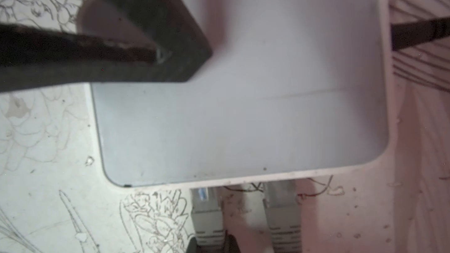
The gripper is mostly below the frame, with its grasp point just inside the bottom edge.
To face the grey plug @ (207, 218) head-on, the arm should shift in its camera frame up.
